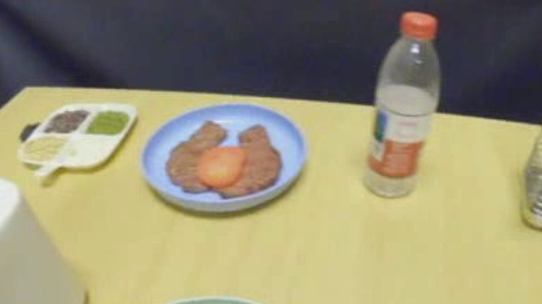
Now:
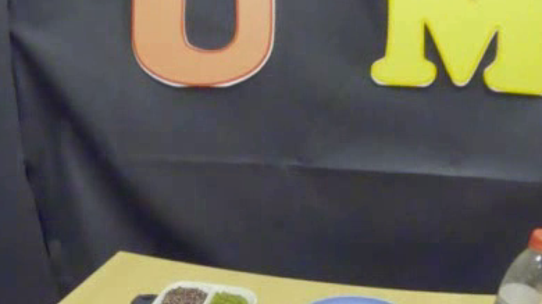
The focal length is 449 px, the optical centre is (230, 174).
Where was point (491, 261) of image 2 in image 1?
hidden
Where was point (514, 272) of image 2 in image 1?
[391, 68]
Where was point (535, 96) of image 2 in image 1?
out of view
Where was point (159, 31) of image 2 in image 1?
out of view
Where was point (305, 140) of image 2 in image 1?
out of view
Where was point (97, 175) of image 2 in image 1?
[3, 22]
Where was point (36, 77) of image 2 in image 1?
out of view
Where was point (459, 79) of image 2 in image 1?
out of view
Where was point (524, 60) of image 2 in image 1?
out of view
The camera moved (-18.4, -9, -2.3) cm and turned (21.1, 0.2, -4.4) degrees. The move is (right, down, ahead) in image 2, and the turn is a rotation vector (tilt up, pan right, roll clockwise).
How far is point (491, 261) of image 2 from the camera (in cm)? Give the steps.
Match in image 1: hidden, so can't triangulate
Depth ≈ 75.1 cm
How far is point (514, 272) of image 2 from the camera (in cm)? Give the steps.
Match in image 1: (391, 68)
Lens distortion: too large to triangulate
Depth ≈ 44.3 cm
